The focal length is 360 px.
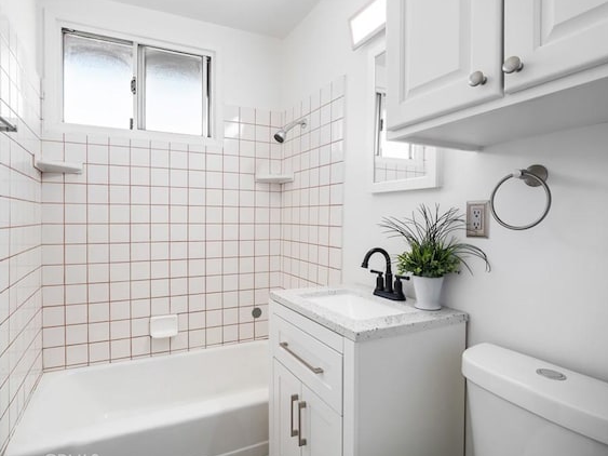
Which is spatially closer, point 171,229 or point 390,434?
point 390,434

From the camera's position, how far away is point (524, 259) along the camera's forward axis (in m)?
1.05

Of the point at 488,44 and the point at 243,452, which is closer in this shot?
the point at 488,44

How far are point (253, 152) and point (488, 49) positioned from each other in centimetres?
189

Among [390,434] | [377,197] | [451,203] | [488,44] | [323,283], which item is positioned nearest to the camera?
[488,44]

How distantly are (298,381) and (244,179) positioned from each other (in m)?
1.50

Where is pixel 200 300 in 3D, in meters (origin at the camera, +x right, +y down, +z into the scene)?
(-0.68, 0.48, 2.36)

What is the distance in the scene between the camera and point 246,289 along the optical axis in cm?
250

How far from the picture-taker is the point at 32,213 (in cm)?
176

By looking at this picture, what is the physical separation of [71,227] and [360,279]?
163 cm

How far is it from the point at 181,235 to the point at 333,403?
156 cm

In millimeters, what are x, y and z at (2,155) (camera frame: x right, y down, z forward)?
(-1074, -260, 1279)

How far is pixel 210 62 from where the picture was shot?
7.97 ft

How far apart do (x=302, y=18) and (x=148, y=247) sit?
67.9 inches

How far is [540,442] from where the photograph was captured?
82cm

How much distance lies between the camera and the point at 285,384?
4.62 feet

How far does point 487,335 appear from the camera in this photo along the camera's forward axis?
1.15 metres

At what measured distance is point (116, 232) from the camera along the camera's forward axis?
2142 mm

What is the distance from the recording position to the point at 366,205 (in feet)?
5.58

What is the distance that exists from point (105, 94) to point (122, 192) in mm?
623

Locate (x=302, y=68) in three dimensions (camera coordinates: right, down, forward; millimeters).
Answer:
(-7, -1007, 2271)

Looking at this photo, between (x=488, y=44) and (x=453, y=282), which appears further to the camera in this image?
(x=453, y=282)

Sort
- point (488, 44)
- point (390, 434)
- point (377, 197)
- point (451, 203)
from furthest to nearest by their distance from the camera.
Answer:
point (377, 197), point (451, 203), point (390, 434), point (488, 44)
